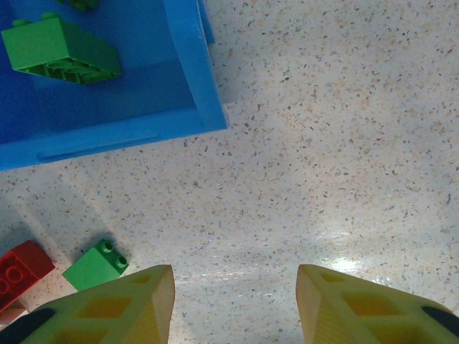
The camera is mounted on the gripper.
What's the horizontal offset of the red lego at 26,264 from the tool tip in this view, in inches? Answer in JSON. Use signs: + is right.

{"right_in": -6.2}

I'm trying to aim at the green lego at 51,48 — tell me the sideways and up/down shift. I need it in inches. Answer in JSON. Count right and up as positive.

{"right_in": -3.6, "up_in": 2.7}

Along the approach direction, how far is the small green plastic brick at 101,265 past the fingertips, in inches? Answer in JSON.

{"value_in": 3.7}

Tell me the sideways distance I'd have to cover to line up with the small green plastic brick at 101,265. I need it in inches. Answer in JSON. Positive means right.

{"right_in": -4.0}

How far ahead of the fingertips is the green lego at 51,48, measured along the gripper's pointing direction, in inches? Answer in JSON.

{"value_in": 3.3}

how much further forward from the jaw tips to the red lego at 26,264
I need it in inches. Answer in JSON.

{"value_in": 3.5}

